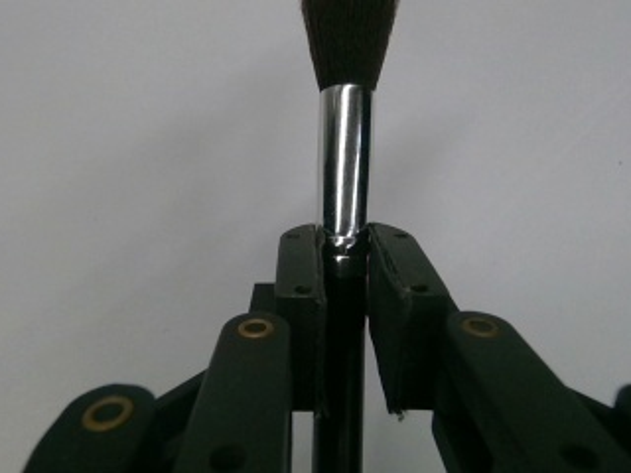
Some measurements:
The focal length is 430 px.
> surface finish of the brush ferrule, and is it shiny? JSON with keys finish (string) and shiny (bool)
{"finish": "smooth polished metal", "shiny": true}
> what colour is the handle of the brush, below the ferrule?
glossy black
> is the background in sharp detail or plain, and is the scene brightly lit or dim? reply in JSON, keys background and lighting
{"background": "plain", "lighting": "dim"}
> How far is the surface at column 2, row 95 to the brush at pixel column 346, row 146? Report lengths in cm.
19.0
